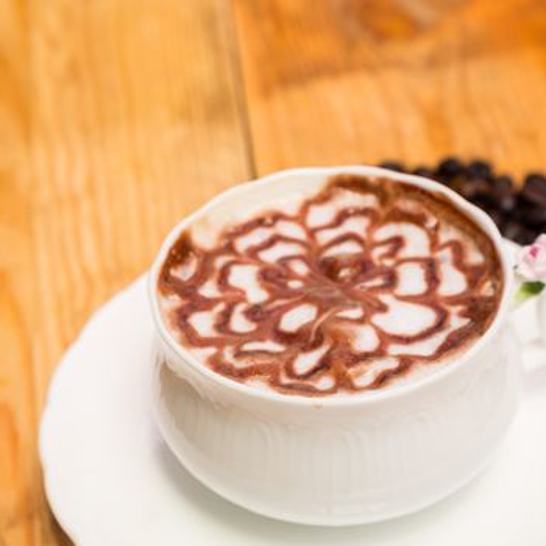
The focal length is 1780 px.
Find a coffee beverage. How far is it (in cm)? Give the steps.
Pixel: (333, 287)
Edge pixels: (161, 300), (501, 275)
Apparent span = √((501 - 161)² + (300 - 275)²) = 341 px
Real span ≈ 8.5 cm
Depth = focal length · real span / apparent span = 1780 · 8.5 / 341 = 44.4 cm
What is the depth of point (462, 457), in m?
0.426
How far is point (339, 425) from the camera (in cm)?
41.2
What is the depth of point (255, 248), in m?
0.463
